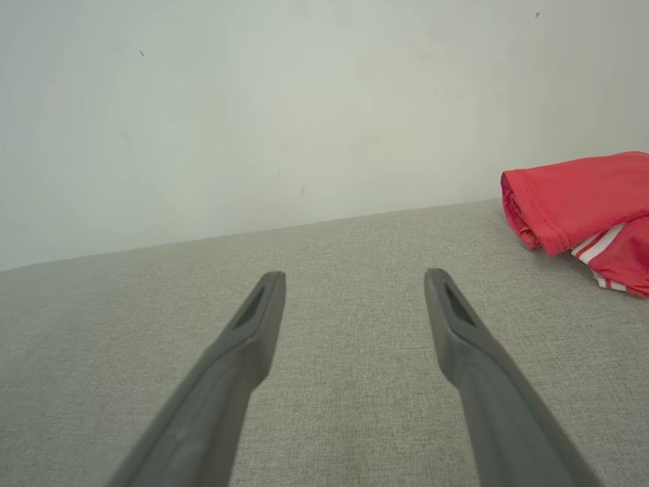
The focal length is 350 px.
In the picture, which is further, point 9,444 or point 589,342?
point 9,444

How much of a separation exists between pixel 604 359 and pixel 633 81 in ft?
1.696

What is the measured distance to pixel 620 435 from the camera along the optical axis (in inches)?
5.94

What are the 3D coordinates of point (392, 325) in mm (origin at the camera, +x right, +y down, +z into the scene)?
(50, 60, 251)

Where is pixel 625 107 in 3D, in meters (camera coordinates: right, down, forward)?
(0.462, -0.212, 0.493)

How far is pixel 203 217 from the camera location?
2.214ft

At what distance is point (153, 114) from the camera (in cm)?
60.7

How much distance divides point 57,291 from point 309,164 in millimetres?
382

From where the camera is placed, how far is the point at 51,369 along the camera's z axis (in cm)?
29.7

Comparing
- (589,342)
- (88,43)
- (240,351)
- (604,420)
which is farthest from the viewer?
(88,43)

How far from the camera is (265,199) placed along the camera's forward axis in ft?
2.111

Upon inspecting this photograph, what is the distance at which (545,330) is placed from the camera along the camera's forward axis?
0.711ft

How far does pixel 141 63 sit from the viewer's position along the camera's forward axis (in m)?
0.575

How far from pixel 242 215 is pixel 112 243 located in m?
0.272

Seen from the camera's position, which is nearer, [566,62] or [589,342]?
[589,342]

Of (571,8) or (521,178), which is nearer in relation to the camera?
(521,178)

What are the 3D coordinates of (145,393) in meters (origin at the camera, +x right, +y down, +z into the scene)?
(-0.124, 0.105, 0.250)

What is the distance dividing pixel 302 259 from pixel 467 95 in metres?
0.374

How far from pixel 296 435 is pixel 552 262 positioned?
0.243m

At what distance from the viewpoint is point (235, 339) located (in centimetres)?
8.3

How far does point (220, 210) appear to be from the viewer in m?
0.665

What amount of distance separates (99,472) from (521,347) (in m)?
0.269

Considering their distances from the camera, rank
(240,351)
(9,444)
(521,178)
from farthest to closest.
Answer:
(521,178)
(9,444)
(240,351)
